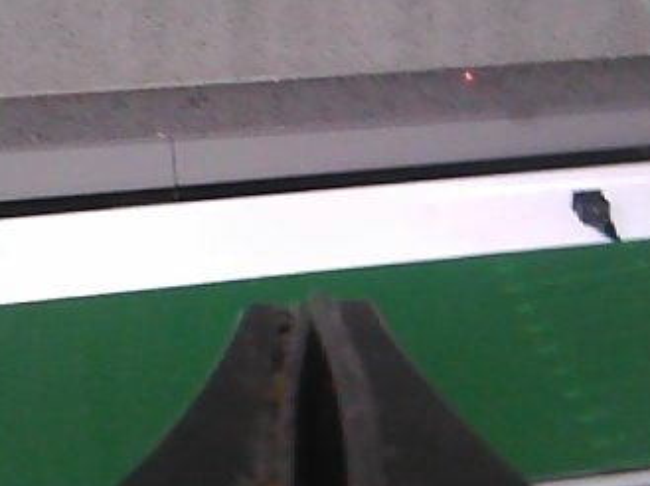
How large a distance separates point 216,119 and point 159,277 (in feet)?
0.378

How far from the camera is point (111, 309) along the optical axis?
49.8 centimetres

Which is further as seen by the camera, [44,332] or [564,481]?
[44,332]

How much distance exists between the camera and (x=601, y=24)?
0.714 meters

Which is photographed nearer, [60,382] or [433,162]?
[60,382]

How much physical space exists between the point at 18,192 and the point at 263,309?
60.5 cm

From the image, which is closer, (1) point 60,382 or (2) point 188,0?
(1) point 60,382

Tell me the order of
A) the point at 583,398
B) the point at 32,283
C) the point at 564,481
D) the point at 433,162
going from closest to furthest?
the point at 564,481 → the point at 583,398 → the point at 32,283 → the point at 433,162

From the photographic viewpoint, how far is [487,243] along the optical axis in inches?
25.90

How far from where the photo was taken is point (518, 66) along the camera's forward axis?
26.20 inches

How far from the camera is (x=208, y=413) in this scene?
3.59 inches

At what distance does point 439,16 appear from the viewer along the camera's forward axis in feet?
2.376

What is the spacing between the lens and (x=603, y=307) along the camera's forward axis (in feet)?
1.633

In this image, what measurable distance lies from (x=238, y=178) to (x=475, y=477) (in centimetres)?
62.7

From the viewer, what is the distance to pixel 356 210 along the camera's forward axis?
0.689m

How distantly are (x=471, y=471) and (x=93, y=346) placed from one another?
0.414m

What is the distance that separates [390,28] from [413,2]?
5.2cm

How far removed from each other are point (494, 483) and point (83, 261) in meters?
0.586

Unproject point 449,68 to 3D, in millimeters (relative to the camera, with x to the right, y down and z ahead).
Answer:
(86, -120, 658)

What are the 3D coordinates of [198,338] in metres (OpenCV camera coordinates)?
(-0.062, 0.047, 0.481)

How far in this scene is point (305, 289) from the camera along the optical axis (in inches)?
20.06

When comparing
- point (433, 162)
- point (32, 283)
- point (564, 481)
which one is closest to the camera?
point (564, 481)

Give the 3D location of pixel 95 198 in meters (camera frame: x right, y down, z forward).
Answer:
(-0.165, -0.032, 0.696)
